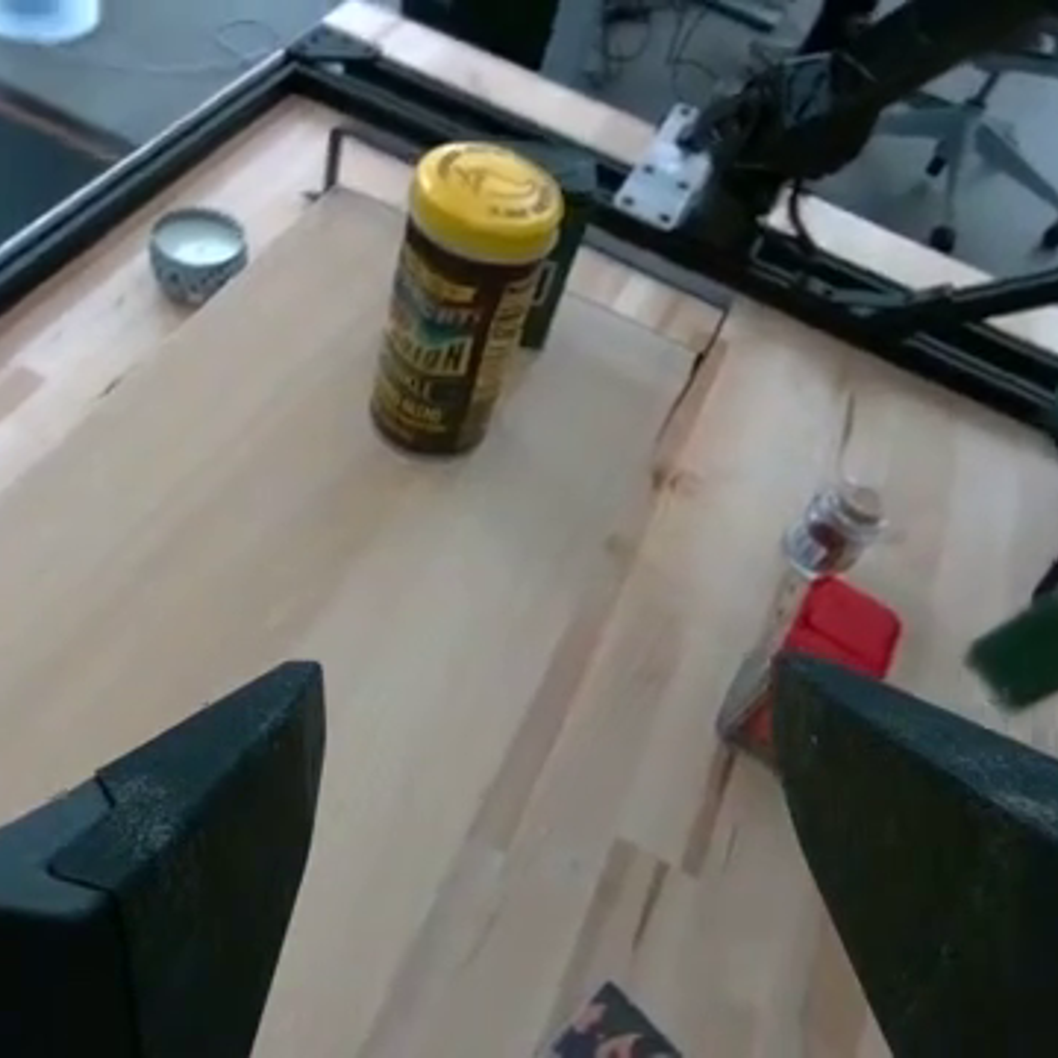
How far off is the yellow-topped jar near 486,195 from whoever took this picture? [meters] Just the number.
0.301

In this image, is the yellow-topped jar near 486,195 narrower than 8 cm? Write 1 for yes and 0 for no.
1

